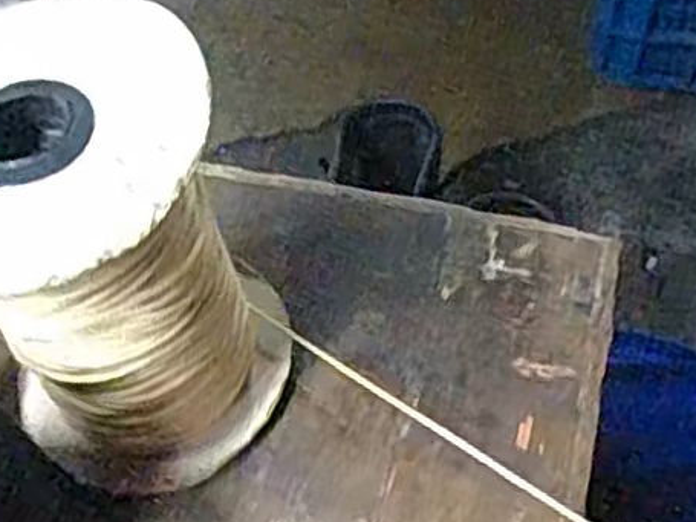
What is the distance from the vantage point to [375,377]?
14.79 inches

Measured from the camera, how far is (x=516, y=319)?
0.385m

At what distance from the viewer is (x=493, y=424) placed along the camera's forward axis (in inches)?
14.23

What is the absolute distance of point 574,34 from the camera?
1.321 meters

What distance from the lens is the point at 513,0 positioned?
133.2 centimetres

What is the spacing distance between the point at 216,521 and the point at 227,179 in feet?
0.496

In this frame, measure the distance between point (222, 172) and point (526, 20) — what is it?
98.6cm

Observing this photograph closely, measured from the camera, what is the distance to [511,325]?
0.384 metres

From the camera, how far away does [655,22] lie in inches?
49.32

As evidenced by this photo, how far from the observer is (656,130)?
1.335 m

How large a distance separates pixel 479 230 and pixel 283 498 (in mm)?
134

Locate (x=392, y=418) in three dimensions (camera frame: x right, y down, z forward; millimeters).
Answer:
(16, 58, 364)

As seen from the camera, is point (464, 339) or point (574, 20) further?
point (574, 20)

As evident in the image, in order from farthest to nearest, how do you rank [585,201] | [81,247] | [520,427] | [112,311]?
[585,201]
[520,427]
[112,311]
[81,247]

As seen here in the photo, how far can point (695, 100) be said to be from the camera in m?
1.335

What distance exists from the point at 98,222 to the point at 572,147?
1144mm

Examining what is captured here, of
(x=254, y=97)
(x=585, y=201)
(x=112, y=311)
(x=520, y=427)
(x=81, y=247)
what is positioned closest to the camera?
(x=81, y=247)

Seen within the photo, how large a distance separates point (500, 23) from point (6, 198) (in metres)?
1.163

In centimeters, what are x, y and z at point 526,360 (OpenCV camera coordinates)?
(6.7, 3.7, 37.4)

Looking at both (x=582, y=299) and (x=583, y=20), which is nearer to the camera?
(x=582, y=299)

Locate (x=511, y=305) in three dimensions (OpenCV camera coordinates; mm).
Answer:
(64, 17, 389)

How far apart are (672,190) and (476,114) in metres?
0.279

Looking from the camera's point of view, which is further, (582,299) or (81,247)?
(582,299)
